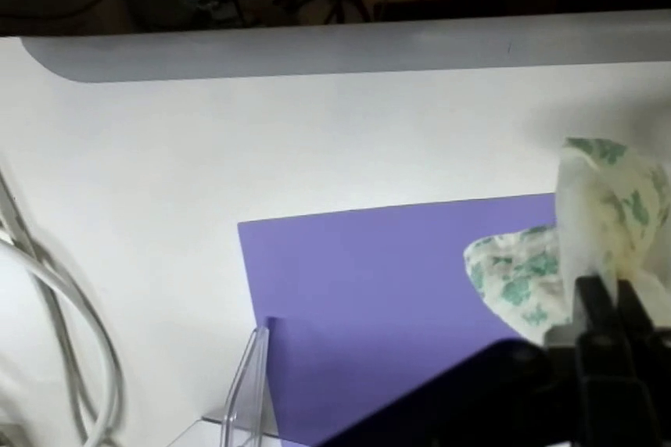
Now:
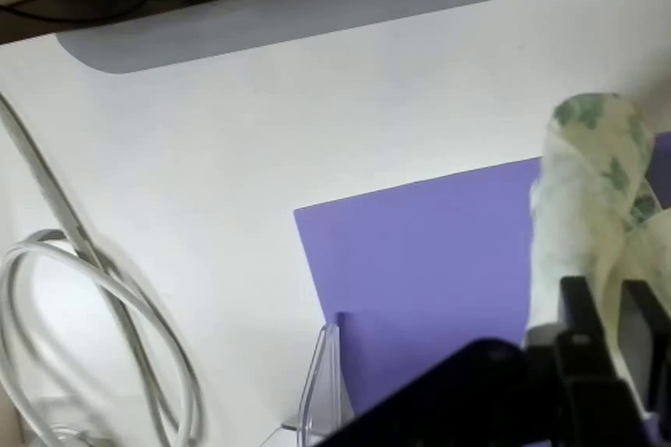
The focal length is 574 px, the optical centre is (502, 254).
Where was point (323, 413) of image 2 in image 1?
[246, 407]
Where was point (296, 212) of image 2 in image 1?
[240, 225]
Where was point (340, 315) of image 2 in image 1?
[270, 319]
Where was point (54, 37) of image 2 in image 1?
[19, 40]
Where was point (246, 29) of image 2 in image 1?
[213, 61]
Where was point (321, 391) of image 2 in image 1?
[247, 387]
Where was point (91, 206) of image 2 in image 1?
[34, 199]
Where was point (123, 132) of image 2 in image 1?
[78, 135]
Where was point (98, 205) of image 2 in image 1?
[42, 199]
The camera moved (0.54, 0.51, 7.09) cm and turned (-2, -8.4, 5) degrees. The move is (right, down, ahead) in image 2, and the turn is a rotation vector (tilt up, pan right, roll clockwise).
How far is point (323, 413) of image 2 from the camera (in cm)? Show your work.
Same point in image 1: (246, 407)
Lens distortion: small
Corrected for the turn = (246, 407) rotated by (2, 8.4, -5) degrees = (355, 396)
Disparity in x = 355 - 323 = 32 px
Pixels from centre = 355 - 502 = -147 px
Depth = (focal length * move right - pixels from centre * move ahead) / disparity = (574 * 0.54 - (-147) * 7.09) / 32 = (309.96 - (-1042.23)) / 32 = 1352.19 / 32 = 42.3 cm
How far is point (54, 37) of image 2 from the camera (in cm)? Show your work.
Same point in image 1: (19, 40)
Lens distortion: small
Corrected for the turn = (19, 40) rotated by (2, 8.4, -5) degrees = (128, 76)
Disparity in x = 128 - 54 = 74 px
Pixels from centre = 128 - 502 = -374 px
Depth = (focal length * move right - pixels from centre * move ahead) / disparity = (574 * 0.54 - (-374) * 7.09) / 74 = (309.96 - (-2651.66)) / 74 = 2961.62 / 74 = 40.0 cm
